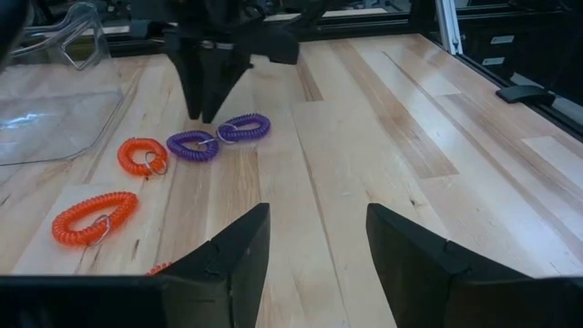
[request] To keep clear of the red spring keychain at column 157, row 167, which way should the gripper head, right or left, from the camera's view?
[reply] right
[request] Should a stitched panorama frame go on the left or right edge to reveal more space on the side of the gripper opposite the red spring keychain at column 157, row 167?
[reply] right
